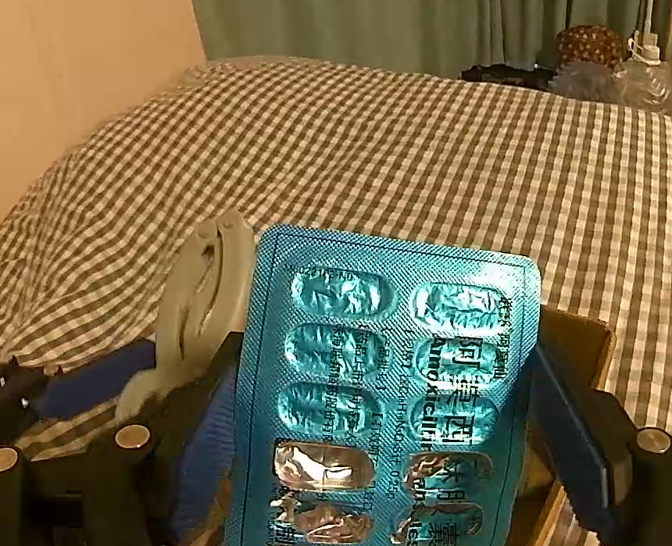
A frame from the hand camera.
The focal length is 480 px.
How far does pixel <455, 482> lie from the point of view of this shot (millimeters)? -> About 102 millimeters.
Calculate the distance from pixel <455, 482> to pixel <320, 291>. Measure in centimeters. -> About 5.4 centimeters.
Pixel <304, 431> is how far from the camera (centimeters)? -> About 10.2 centimeters.
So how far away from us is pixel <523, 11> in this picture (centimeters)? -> About 184.6 centimeters.
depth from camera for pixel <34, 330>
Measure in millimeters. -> About 398 millimeters.
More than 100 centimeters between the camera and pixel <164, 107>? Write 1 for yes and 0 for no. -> 0
